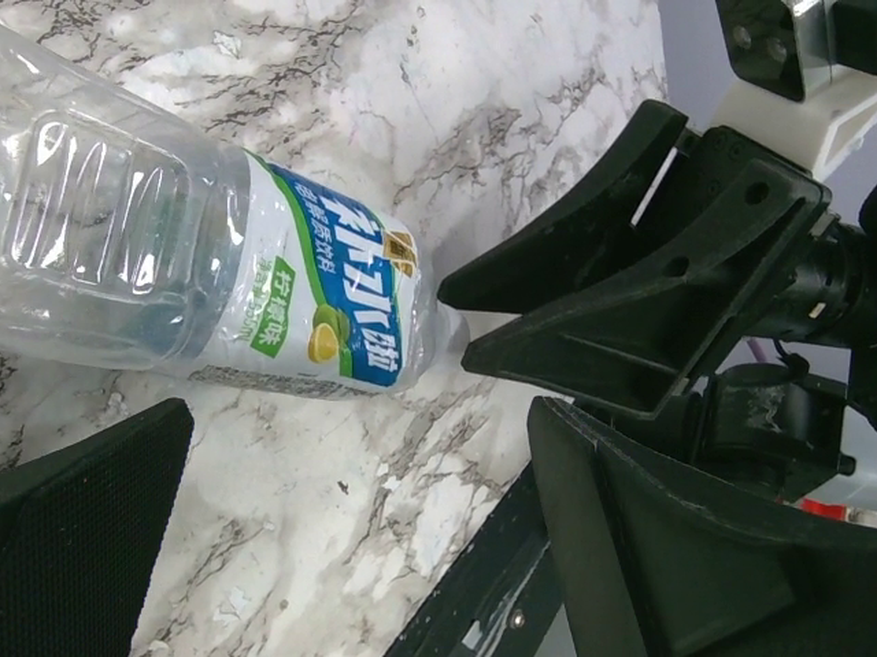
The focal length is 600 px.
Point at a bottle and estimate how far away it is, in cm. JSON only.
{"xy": [67, 233], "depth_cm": 12.7}
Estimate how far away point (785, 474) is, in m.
0.361
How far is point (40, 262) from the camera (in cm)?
12.5
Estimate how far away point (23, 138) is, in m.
0.120
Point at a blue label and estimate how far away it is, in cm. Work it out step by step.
Pixel: (339, 226)
Edge pixels: (323, 187), (382, 386)
Size in the image = √((382 − 323)² + (386 − 187)²) = 208 px
True size ≈ 6.4 cm
Depth = focal length × true size / size in the image = 600 × 6.4 / 208 = 18.5 cm
